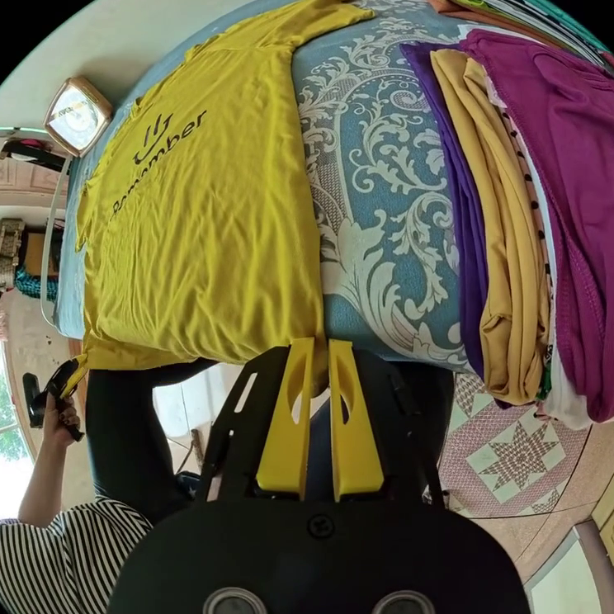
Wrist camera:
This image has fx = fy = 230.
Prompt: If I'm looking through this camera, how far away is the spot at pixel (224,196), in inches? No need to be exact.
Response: Around 10 inches.

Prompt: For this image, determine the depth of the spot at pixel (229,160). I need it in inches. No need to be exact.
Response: It's roughly 10 inches from the lens.

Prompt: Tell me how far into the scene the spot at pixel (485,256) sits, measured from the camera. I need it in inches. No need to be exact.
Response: Estimated at 5 inches.

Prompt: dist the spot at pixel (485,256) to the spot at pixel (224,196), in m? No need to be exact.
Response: About 0.28 metres, straight-line.

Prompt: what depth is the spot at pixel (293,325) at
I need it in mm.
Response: Depth: 202 millimetres.

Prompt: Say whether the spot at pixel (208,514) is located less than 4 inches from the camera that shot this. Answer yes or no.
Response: Yes

